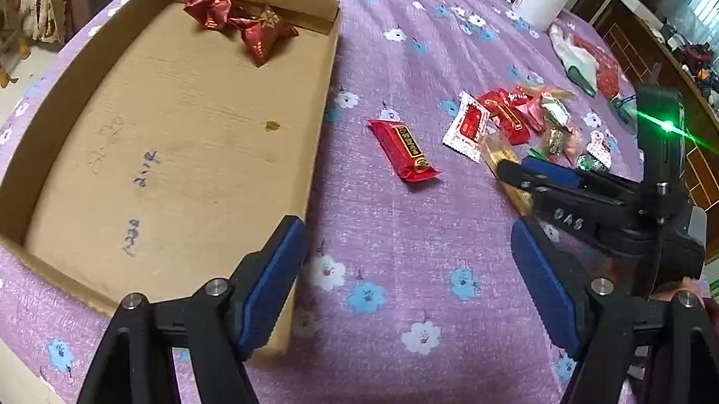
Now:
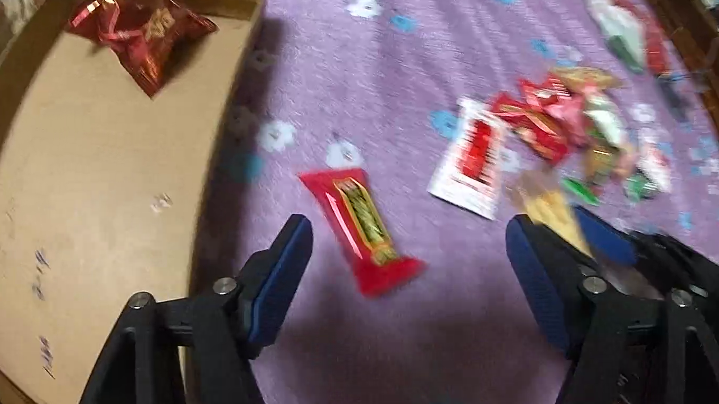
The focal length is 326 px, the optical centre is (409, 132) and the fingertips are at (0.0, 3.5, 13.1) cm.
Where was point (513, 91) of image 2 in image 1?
[493, 93]
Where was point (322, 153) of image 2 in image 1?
[377, 113]
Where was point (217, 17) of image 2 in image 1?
[299, 27]
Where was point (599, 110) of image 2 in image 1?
[552, 103]
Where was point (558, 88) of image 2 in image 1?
[524, 94]
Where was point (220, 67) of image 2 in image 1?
[309, 57]
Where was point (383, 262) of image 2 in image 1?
[420, 166]
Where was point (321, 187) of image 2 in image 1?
[383, 126]
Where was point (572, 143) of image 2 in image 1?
[534, 130]
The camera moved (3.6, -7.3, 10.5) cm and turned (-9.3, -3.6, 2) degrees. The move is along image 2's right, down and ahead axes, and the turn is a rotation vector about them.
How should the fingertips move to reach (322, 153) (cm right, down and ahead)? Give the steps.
Same point in image 1: (377, 113)
Lens distortion: small
Without the rotation = (377, 113) rotated by (9.3, 3.6, -2) degrees = (396, 60)
Shift in y = 60 - 153 = -93 px
Pixels from centre = 60 - 132 = -72 px
Depth = (focal length * move down - pixels from centre * move ahead) / shift = (326 * (-7.3) - (-72) * 10.5) / (-93) = (-2379.8 - (-756)) / (-93) = -1623.8 / (-93) = 17.5 cm
Right of the camera ~ -4.8 cm
Down from the camera ~ 1.2 cm
From the fingertips = (right, down, depth) - fingertips = (-4.8, 1.2, 17.5) - (0.0, 3.5, 13.1) = (-4.8, -2.3, 4.4) cm
Between the fingers? no
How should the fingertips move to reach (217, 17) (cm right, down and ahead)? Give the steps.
Same point in image 1: (299, 27)
Lens distortion: too large to triangulate
Estimated depth ~ 18.9 cm
Right of the camera ~ -13.5 cm
Down from the camera ~ -8.0 cm
From the fingertips = (right, down, depth) - fingertips = (-13.5, -8.0, 18.9) - (0.0, 3.5, 13.1) = (-13.5, -11.5, 5.8) cm
Between the fingers? no
